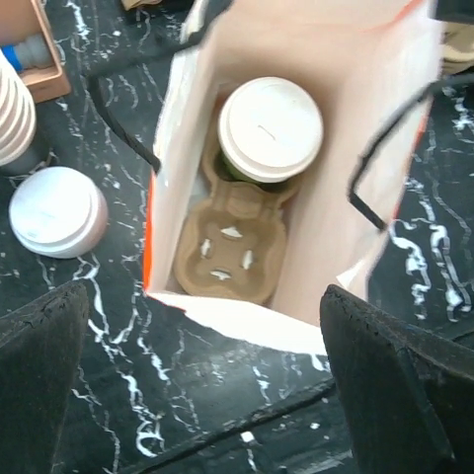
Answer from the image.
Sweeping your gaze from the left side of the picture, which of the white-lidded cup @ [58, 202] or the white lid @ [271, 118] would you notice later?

The white lid.

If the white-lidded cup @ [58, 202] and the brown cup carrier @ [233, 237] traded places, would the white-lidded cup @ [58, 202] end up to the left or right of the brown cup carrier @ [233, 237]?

Right.

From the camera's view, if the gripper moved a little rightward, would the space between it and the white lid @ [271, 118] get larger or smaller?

Smaller.

